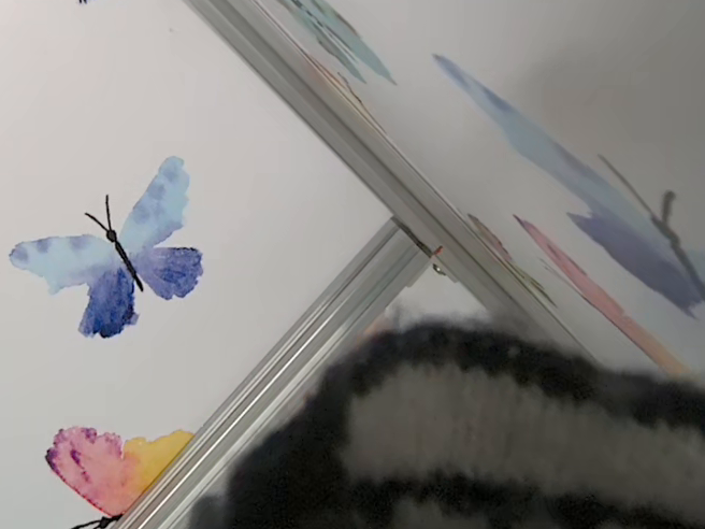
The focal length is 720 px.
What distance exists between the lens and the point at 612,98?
5.59 inches

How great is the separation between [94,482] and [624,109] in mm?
530

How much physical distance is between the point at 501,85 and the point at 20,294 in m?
0.422

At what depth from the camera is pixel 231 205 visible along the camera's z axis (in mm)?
530

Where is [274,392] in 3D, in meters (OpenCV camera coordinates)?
(-0.064, 0.088, 0.574)

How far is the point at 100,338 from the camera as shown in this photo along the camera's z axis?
1.744 ft

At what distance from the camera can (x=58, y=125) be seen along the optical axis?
46.8 centimetres

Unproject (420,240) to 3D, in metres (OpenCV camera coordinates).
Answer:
(0.046, -0.020, 0.552)

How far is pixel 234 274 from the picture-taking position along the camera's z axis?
1.803 feet

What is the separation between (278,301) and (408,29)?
1.235 feet

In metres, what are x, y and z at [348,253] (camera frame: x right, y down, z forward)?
(-0.006, -0.011, 0.572)

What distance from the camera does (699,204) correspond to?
6.14 inches

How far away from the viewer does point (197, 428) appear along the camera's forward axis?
0.584 m

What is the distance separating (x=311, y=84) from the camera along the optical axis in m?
0.483

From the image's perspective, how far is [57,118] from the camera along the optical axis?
466mm
